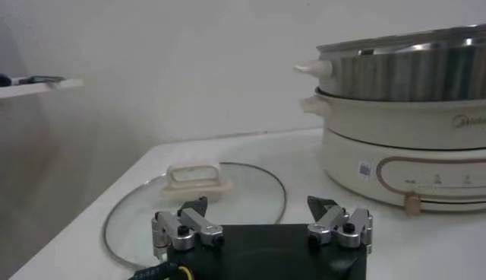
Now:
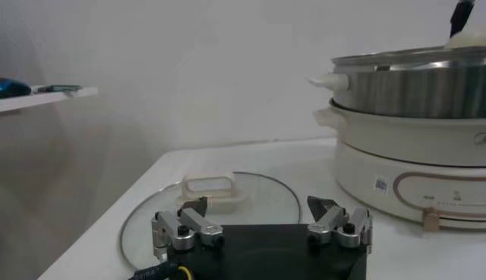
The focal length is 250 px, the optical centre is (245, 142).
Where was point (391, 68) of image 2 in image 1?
[374, 53]
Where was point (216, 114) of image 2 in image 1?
[204, 106]
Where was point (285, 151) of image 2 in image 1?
[274, 141]
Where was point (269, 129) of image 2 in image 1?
[258, 121]
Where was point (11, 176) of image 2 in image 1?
out of view
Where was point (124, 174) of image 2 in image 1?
[113, 168]
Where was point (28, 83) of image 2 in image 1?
[8, 74]
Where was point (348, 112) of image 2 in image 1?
[333, 99]
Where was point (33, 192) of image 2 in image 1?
[19, 188]
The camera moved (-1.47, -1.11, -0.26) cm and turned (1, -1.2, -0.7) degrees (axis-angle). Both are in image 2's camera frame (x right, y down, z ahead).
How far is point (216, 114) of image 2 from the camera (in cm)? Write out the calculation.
Match in image 1: (204, 106)
Lens distortion: small
With the camera's turn undone = (204, 106) rotated by (-1, 1.2, 0.7) degrees = (210, 110)
Disparity in x = 210 - 216 = -6 px, too small to triangulate
Estimated depth ≈ 72.5 cm
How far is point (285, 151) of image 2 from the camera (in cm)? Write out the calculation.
Match in image 1: (274, 141)
Lens distortion: small
With the camera's turn undone = (274, 141) rotated by (-1, 1.2, 0.7) degrees = (279, 146)
Disparity in x = 279 - 285 = -6 px, too small to triangulate
Estimated depth ≈ 65.5 cm
